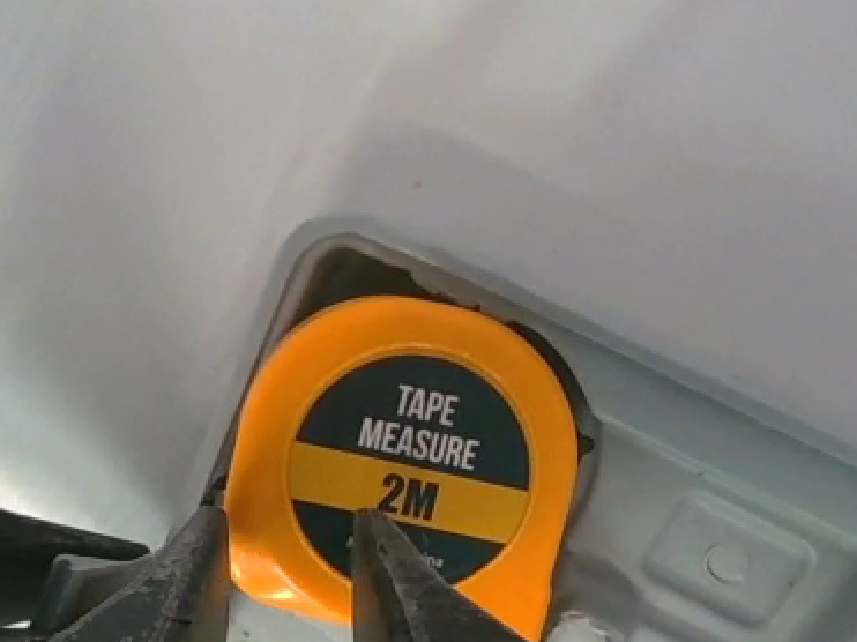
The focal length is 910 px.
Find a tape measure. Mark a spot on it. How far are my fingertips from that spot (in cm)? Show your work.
Where the fingertips would meet: at (287, 524), depth ≈ 14.9 cm
Tape measure: at (407, 409), depth ≈ 15.2 cm
Ahead = object depth − fingertip depth = 15.2 − 14.9 = 0.3 cm
Right of the fingertips ≈ 2.0 cm
Down from the fingertips ≈ -1.9 cm
Straight-line distance = √(ahead² + right² + down²) = √(0.3² + 2.0² + (-1.9)²) = 2.8 cm
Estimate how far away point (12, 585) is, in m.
0.172
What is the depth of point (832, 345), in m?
0.155
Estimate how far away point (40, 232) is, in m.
0.203
